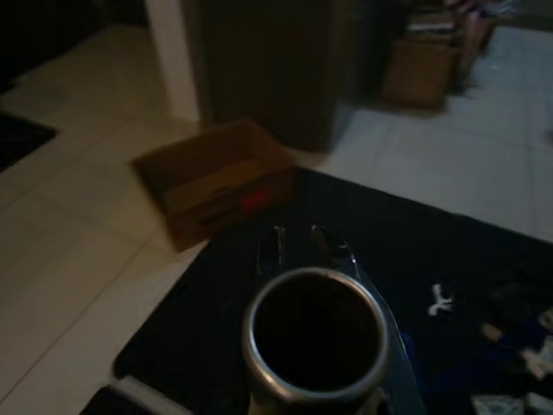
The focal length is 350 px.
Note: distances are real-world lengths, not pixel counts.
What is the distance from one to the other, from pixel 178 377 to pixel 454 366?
66.8 cm

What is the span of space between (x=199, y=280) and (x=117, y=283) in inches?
10.14

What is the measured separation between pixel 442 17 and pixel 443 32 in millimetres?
70

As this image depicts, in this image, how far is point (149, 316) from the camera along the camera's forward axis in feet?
3.066

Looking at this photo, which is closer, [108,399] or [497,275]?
[108,399]

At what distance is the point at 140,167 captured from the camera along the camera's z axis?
113.4cm

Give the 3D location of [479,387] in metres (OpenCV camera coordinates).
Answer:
(0.483, 0.419, 0.815)

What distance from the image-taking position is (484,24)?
4.948 ft

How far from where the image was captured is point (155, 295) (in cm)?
100.5

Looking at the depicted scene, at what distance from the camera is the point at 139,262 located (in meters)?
1.085

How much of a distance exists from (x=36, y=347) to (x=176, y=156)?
679 mm

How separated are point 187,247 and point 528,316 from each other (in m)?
0.948

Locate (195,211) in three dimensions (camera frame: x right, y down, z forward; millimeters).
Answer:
(-224, 4, 977)

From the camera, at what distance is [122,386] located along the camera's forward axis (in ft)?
2.676

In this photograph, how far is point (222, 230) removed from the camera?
1099 mm

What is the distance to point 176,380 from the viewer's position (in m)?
0.817

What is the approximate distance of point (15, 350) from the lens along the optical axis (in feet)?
2.991

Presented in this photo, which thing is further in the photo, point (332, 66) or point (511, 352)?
point (332, 66)

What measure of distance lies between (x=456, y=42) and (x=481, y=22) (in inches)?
7.75

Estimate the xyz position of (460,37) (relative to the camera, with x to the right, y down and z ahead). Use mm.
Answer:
(774, -723, 1441)

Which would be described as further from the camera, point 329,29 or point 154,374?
point 329,29
